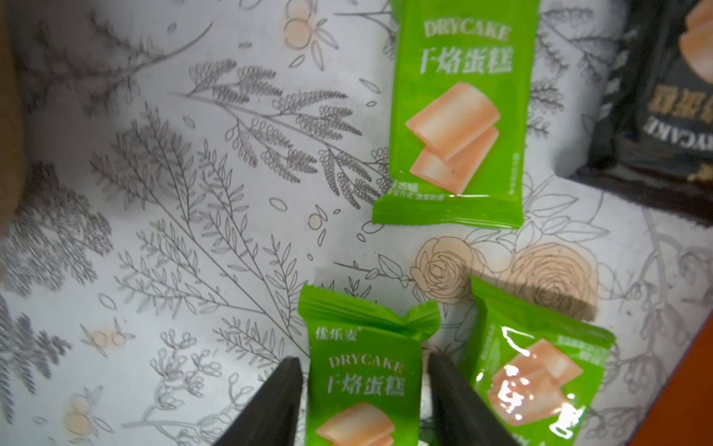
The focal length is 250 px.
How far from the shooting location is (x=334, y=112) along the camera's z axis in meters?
0.10

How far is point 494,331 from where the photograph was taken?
0.09 m

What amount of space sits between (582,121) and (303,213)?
0.365 ft

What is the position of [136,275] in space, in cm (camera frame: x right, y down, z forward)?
(-9.9, 2.1, 11.0)

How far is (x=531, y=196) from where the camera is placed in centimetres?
9.7

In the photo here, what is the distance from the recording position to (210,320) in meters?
0.11

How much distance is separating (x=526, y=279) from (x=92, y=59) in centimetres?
19.3

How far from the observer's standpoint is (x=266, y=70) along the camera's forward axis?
3.85 inches

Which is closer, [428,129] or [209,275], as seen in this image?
[428,129]

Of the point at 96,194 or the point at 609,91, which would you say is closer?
the point at 609,91

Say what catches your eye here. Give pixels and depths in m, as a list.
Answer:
- green cookie packet (358,389): 0.085 m

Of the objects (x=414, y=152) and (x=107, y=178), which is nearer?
(x=414, y=152)

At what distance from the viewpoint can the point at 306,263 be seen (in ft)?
0.34

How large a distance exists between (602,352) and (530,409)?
1.23 inches

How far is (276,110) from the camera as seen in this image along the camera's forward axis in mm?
99

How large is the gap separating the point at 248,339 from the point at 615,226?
0.507ft

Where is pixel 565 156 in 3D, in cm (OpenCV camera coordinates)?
(7.7, -2.4, 9.5)

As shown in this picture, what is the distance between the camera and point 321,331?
0.291 feet
